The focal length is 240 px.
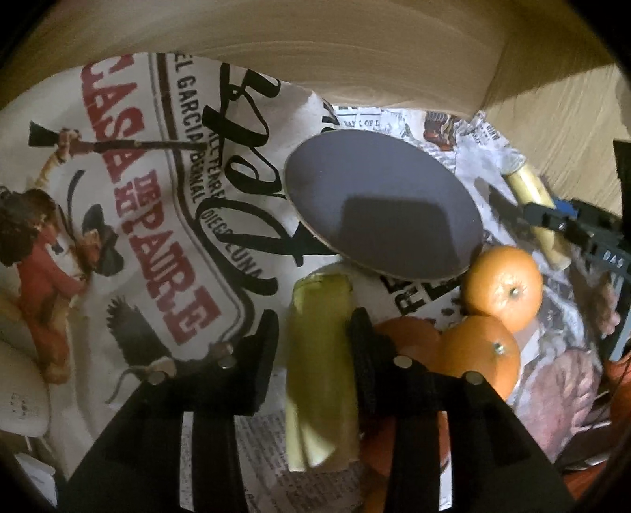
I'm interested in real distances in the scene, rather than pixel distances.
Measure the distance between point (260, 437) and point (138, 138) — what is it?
0.199m

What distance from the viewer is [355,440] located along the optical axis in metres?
0.072

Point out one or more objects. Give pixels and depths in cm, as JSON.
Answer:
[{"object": "round grey plate", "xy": [383, 209], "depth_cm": 20.6}]

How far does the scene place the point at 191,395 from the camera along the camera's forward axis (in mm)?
63

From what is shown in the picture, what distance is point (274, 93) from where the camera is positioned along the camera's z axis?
0.588ft

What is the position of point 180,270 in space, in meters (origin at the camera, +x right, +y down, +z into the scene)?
(-0.096, 0.011, 0.154)

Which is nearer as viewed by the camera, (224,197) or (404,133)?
(224,197)

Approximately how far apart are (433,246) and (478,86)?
0.387 m

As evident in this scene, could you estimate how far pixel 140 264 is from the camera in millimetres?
152

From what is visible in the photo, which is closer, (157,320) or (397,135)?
(157,320)

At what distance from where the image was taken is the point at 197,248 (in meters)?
0.166

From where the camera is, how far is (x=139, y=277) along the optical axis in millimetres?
145

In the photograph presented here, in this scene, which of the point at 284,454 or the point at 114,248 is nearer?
the point at 284,454

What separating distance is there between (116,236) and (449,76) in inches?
19.11

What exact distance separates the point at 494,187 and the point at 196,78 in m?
0.374

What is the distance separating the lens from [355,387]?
0.088m

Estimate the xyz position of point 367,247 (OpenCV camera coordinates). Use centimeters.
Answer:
(3.8, -0.5, 17.3)

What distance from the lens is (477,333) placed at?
0.108m
